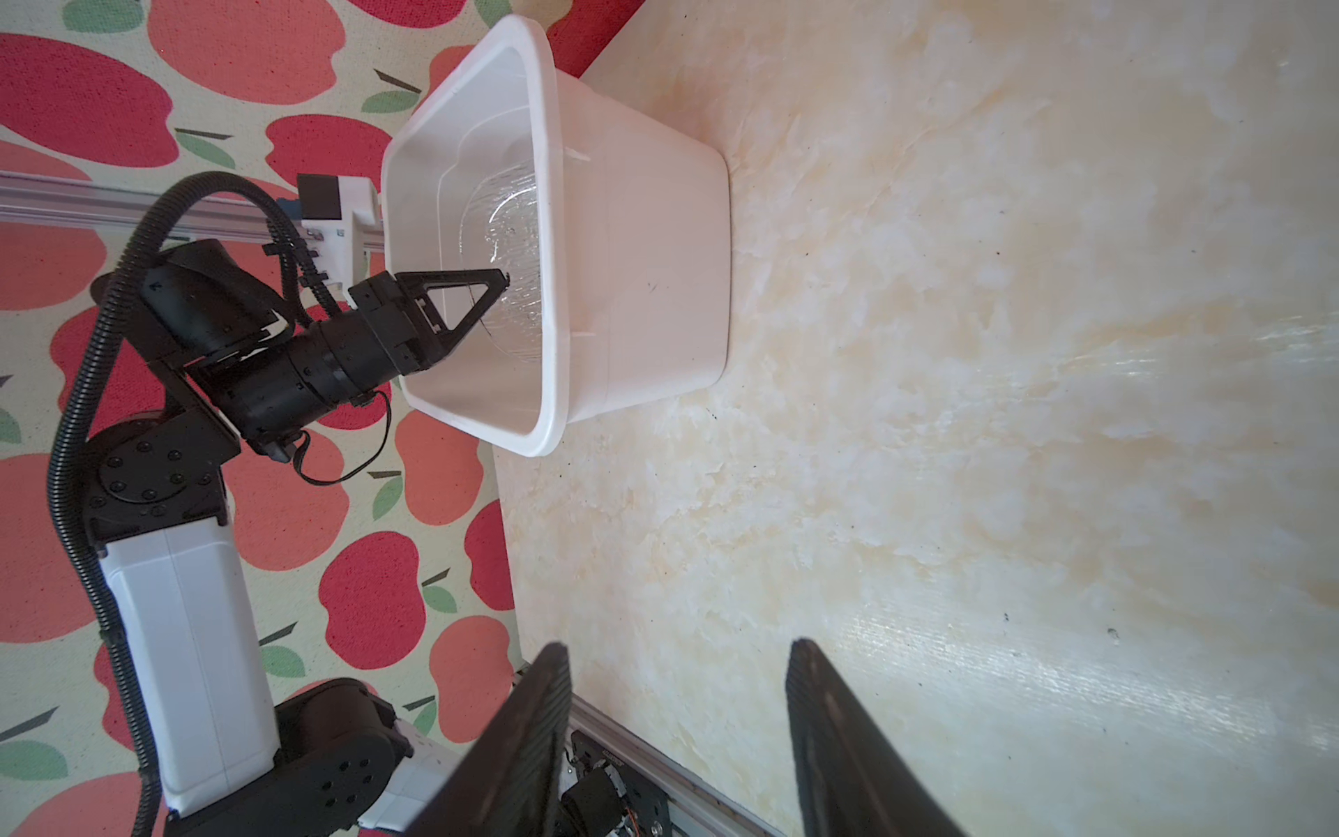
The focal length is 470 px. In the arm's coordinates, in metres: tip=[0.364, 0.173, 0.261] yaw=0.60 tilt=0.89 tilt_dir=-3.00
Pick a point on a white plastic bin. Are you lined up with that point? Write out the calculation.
White plastic bin: pixel (634, 187)
Where the gripper would land if lowered straight down: (997, 458)
Gap right in the picture ≈ -0.180 m
Gap up in the picture ≈ 0.152 m
Picture right, in the arm's axes = (cos(yaw), sin(yaw)) = (cos(0.60), sin(0.60)) = (0.825, 0.565)
Picture up, in the arm's axes = (-sin(yaw), cos(yaw)) = (-0.565, 0.825)
Move = gap right × picture right + gap up × picture up = -0.180 × (0.825, 0.565) + 0.152 × (-0.565, 0.825) = (-0.234, 0.024) m
New position = tip + move = (0.364, 0.173) + (-0.234, 0.024) = (0.130, 0.197) m
Length of the move = √((-0.234)² + 0.024²) = 0.235 m
Lined up (within 0.02 m)? 0.235 ≥ 0.02, so no
